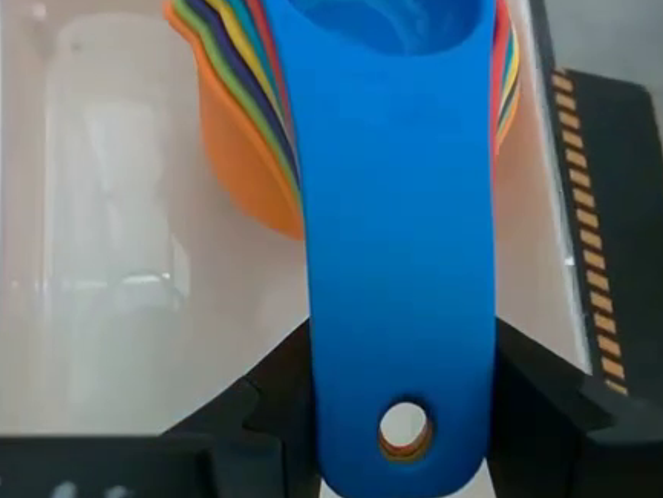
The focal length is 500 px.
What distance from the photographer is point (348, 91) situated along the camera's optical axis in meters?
0.076

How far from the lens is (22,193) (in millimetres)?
154

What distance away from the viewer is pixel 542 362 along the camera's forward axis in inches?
3.11

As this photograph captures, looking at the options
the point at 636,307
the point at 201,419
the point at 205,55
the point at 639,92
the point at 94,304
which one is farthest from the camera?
the point at 639,92

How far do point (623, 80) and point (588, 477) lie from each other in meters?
2.050

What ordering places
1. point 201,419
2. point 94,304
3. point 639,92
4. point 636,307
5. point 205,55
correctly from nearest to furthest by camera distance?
point 201,419
point 205,55
point 94,304
point 636,307
point 639,92

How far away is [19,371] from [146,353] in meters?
0.035

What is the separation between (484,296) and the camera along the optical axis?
0.256 ft

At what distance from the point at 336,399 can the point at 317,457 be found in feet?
0.034

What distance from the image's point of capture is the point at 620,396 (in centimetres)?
6.8

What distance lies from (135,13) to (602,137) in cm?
176.3

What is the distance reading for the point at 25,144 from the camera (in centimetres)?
15.7

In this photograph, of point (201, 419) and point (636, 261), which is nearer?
point (201, 419)

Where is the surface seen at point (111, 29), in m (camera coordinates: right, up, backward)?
(-0.077, 0.076, -0.174)

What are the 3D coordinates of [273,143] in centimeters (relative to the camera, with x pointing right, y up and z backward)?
(-1.2, 2.1, -10.0)

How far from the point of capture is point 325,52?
0.076m

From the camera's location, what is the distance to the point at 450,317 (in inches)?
3.06

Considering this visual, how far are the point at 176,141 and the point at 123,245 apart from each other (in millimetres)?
41

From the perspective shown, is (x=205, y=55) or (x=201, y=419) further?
(x=205, y=55)

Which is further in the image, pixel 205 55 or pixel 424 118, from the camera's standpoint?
pixel 205 55

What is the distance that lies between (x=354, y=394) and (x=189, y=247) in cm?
10.8

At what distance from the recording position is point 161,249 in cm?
16.6

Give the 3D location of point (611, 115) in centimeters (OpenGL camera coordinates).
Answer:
(95.2, 45.3, -166.6)
